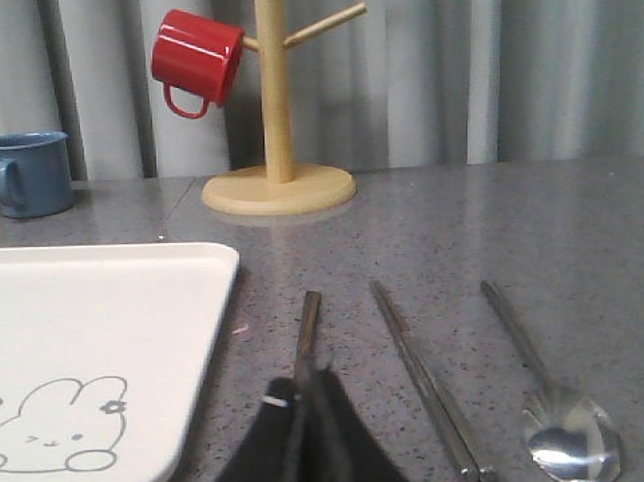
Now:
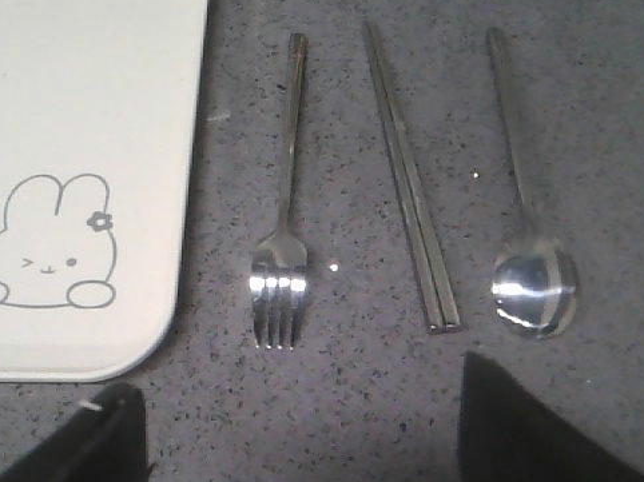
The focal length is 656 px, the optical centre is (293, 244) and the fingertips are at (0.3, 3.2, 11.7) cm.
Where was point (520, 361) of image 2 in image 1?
out of view
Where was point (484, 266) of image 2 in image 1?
[513, 430]
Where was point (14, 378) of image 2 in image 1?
out of view
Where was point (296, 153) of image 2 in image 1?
[310, 355]
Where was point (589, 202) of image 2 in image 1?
[611, 382]
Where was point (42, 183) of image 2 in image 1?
[64, 384]
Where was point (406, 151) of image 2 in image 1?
[417, 350]
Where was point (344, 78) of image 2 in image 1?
[355, 313]
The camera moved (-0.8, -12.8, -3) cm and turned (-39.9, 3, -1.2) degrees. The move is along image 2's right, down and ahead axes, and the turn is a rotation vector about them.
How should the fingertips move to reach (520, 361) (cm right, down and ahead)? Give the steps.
Same point in image 1: out of view, so can't triangulate
Depth by eye ≈ 27.5 cm
Right of the camera ≈ 9.4 cm
Down from the camera ≈ 4.8 cm
Offset = (right, down, depth) - fingertips = (9.4, 4.8, 27.5) - (0.3, 3.2, 11.7) = (9.1, 1.6, 15.8) cm
Would the fingertips close on that exact spot? no
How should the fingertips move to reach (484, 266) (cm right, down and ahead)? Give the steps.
Same point in image 1: (513, 430)
Lens distortion: small
Without the rotation = (513, 430) rotated by (39.9, -3, 1.2) degrees = (485, -44)
Disparity in y = -44 - 266 = -310 px
Pixels from centre = -44 - 244 = -288 px
Depth = (focal length · move down - pixels from centre · move ahead) / disparity = (656 · (-12.8) - (-288) · (-3)) / (-310) = (-8396.8 - 864) / (-310) = -9260.8 / (-310) = 29.9 cm
Right of the camera = (x - centre x) · depth / focal length = (484 - 293) · 29.9 / 656 = 8.7 cm
Down from the camera = (y - centre y) · depth / focal length = (266 - 244) · 29.9 / 656 = 1.0 cm
Offset = (right, down, depth) - fingertips = (8.7, 1.0, 29.9) - (0.3, 3.2, 11.7) = (8.4, -2.2, 18.2) cm
Would the fingertips close on that exact spot? no
